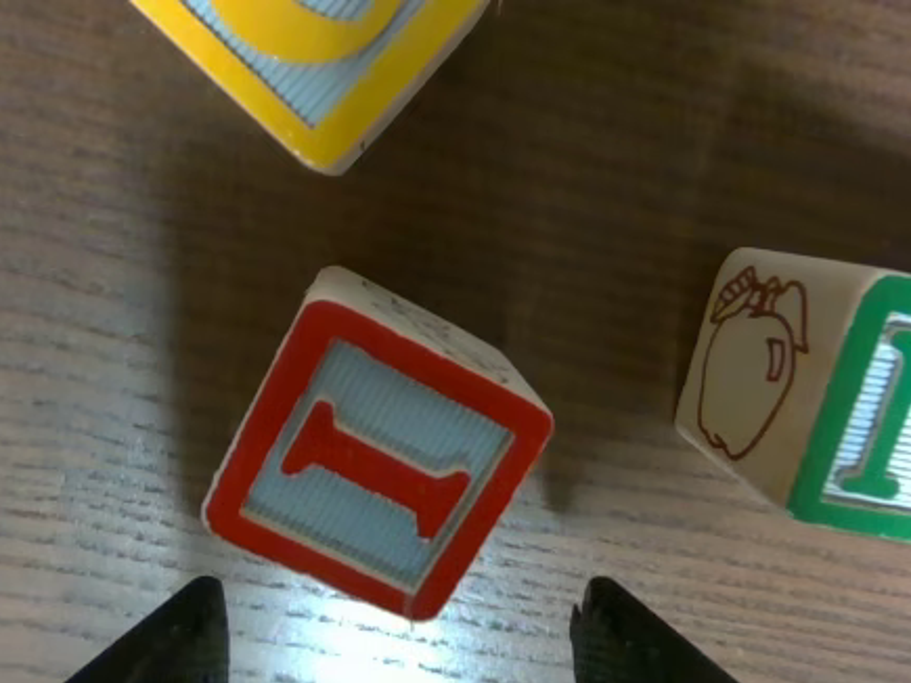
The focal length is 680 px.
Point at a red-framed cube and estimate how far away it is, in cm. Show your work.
Position in the image: (394, 432)
Endpoints: (261, 392), (501, 512)
Apparent size = √((501 - 261)² + (512 - 392)²) = 268 px
True size ≈ 3.0 cm
Distance = focal length · true size / apparent size = 680 · 3.0 / 268 = 7.6 cm
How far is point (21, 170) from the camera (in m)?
0.093
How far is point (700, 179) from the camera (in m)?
0.098
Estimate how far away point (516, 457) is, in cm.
7.5
